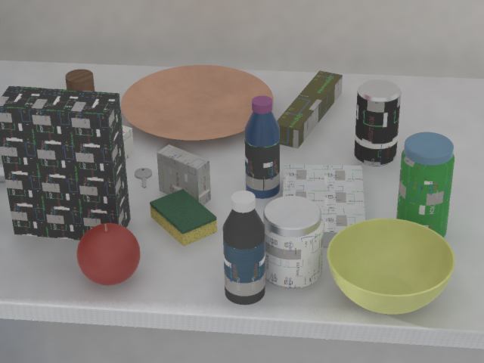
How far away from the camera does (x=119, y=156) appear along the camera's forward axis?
1470mm

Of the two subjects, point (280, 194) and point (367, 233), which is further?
point (280, 194)

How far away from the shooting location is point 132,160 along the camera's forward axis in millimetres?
1691

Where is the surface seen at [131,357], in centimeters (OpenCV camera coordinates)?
(-23.3, 37.2, 225.7)

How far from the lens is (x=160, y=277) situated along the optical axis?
144.4 cm

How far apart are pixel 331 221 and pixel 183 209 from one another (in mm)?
212

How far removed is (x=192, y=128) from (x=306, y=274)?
0.448 m

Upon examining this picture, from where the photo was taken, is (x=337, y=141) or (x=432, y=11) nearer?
(x=337, y=141)

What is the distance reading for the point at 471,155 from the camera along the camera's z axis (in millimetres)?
1688

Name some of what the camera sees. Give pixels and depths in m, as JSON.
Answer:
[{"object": "box", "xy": [184, 173], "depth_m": 1.562}, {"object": "plate", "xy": [193, 101], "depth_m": 1.837}]

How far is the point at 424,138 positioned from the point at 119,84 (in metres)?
0.659

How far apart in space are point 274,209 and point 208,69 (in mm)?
565

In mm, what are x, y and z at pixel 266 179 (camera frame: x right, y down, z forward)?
(36, -3, 1578)

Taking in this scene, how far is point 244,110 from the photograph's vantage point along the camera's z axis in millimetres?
1807

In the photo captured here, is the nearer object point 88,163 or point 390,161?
point 88,163

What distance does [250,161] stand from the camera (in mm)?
1568

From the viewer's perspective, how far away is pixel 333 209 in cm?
152.4

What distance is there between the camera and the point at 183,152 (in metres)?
1.577
